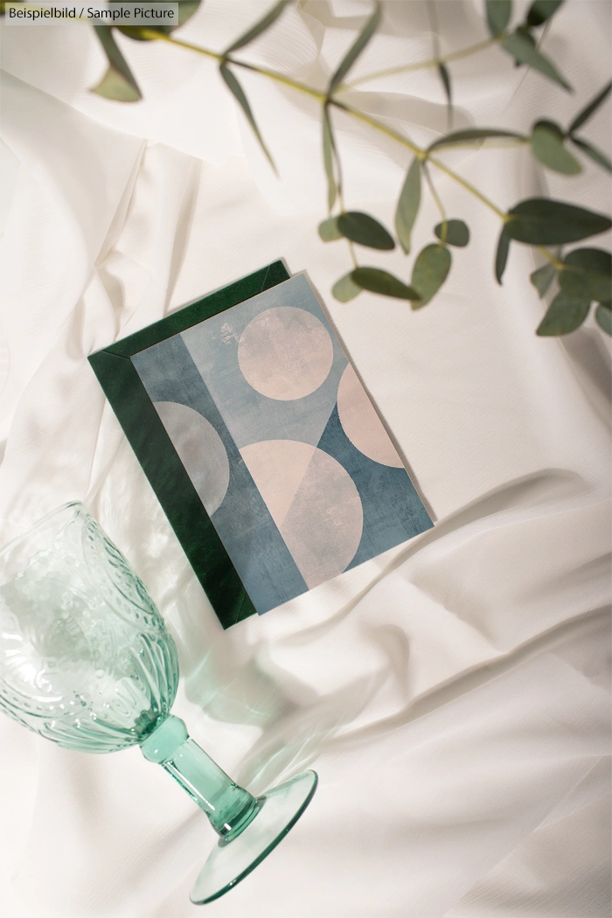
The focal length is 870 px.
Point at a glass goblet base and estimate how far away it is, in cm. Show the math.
Pixel: (254, 838)
Edges: (193, 903), (316, 772)
Size in the image = sqrt((316 - 193)^2 + (903 - 772)^2) = 180 px
Real size: about 8.4 cm
Depth = focal length * real size / size in the image = 870 * 8.4 / 180 = 40.6 cm
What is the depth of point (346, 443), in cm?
45.3
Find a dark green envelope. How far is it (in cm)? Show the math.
Pixel: (163, 448)
Edges: (166, 318), (224, 627)
Size in the image = sqrt((224 - 166)^2 + (627 - 318)^2) = 314 px
Real size: about 16.2 cm
Depth = focal length * real size / size in the image = 870 * 16.2 / 314 = 44.9 cm
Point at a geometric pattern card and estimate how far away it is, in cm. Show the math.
Pixel: (280, 442)
Edges: (214, 316), (349, 569)
Size in the image = sqrt((349 - 214)^2 + (569 - 316)^2) = 287 px
Real size: about 14.9 cm
Depth = focal length * real size / size in the image = 870 * 14.9 / 287 = 45.2 cm
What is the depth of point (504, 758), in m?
0.438
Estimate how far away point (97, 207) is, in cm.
43.9
